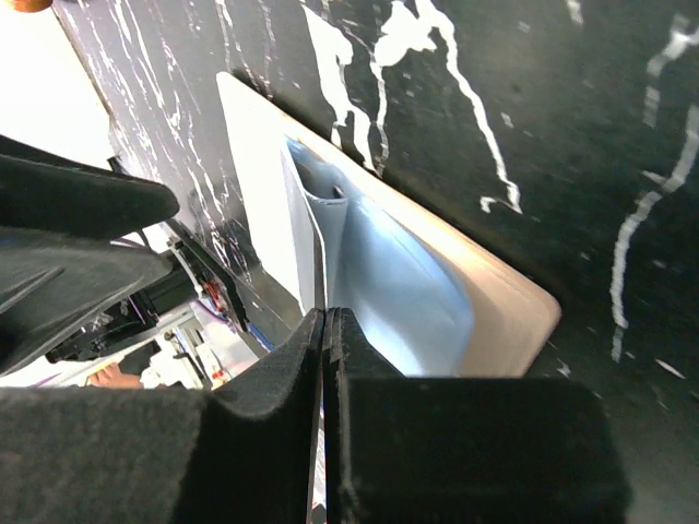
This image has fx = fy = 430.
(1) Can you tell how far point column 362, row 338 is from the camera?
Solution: The depth is 10.9 cm.
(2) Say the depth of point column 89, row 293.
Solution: Close to 16.6 cm.
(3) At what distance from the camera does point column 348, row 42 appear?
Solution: Around 11.2 cm.
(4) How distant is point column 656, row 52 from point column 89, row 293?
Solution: That's roughly 18.4 cm.
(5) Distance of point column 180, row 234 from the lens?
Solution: The camera is 46.3 cm from point column 180, row 234.
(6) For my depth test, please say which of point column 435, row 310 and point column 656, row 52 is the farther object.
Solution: I'd go with point column 435, row 310.
